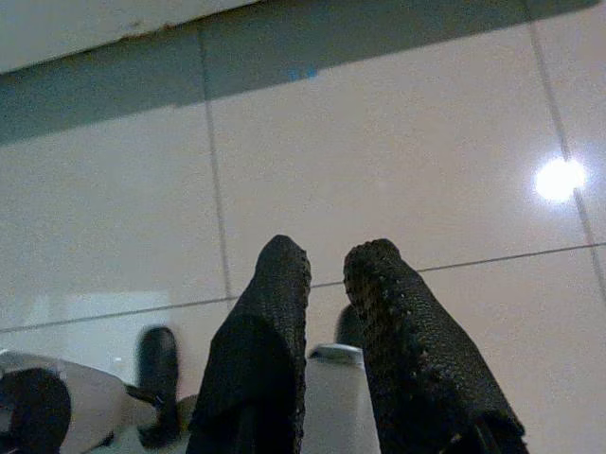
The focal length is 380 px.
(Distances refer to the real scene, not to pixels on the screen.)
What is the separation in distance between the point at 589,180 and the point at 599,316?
20.9 centimetres

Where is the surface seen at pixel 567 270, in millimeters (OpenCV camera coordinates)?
(400, 72, 569)

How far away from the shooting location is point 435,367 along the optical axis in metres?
0.059

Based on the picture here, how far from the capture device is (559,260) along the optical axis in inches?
22.62

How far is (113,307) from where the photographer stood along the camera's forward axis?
681 mm

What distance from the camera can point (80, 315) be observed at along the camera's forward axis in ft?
2.265

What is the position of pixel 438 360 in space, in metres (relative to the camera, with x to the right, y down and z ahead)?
(0.022, 0.022, 0.060)

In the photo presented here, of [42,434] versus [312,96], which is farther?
[312,96]

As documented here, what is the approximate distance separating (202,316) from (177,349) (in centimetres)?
7.1

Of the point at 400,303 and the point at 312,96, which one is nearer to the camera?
the point at 400,303

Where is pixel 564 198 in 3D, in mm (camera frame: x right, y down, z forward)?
(415, -41, 597)

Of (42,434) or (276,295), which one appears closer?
(276,295)

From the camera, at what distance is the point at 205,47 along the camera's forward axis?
729mm

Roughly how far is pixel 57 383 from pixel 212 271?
34.2cm

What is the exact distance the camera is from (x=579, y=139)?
0.603 metres

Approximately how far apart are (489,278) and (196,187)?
51.6 cm

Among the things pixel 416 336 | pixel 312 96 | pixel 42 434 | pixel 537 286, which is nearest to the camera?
pixel 416 336

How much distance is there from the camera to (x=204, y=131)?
0.704 meters

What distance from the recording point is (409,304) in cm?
7.0

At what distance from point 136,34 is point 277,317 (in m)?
0.798

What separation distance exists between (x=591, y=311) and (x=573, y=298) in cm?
2.9

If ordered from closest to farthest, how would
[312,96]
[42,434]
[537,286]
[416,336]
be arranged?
[416,336] → [42,434] → [537,286] → [312,96]

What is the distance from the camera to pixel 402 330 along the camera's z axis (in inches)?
2.59
